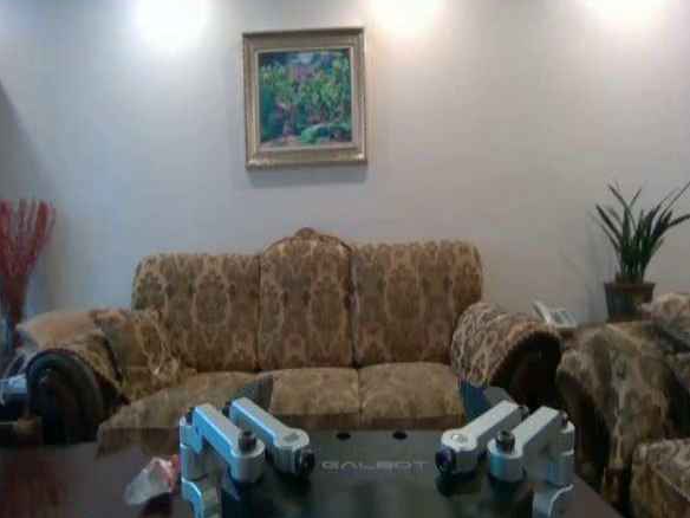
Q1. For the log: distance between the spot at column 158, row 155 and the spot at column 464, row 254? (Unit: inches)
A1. 76.6 in.

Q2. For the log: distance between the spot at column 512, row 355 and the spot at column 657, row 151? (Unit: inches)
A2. 71.1 in.

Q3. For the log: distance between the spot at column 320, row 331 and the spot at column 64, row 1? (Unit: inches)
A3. 91.2 in.

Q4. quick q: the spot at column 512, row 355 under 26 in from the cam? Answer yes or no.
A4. No.

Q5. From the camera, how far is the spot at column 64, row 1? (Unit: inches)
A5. 96.9 in.

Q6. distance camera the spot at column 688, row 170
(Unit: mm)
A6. 2443 mm.

